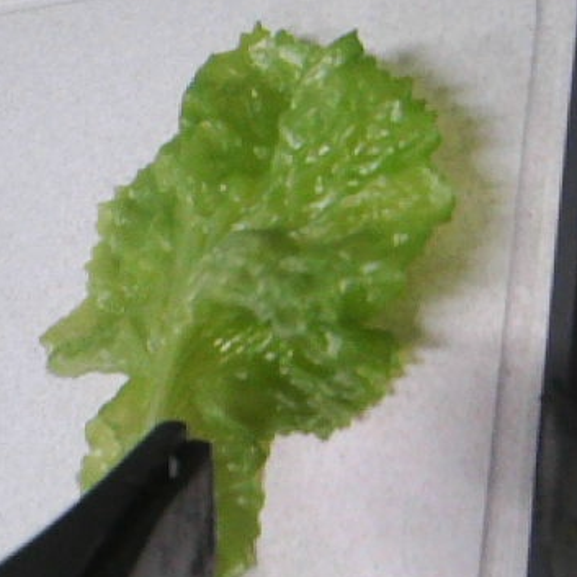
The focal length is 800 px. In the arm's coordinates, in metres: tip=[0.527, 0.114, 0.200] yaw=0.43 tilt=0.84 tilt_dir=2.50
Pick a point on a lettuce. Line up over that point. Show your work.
Lettuce: at (252, 255)
Going straight down, the gripper lands at: (528, 497)
Gap right in the picture ≈ -0.053 m
Gap up in the picture ≈ 0.056 m
Picture right, in the arm's axes = (cos(yaw), sin(yaw)) = (cos(0.43), sin(0.43)) = (0.909, 0.417)
Picture up, in the arm's axes = (-sin(yaw), cos(yaw)) = (-0.417, 0.909)
Move = gap right × picture right + gap up × picture up = -0.053 × (0.909, 0.417) + 0.056 × (-0.417, 0.909) = (-0.072, 0.029) m
New position = tip + move = (0.527, 0.114) + (-0.072, 0.029) = (0.455, 0.143) m
Distance to move = √((-0.072)² + 0.029²) = 0.078 m
Lined up before moving (within 0.02 m)? 0.078 ≥ 0.02, so no
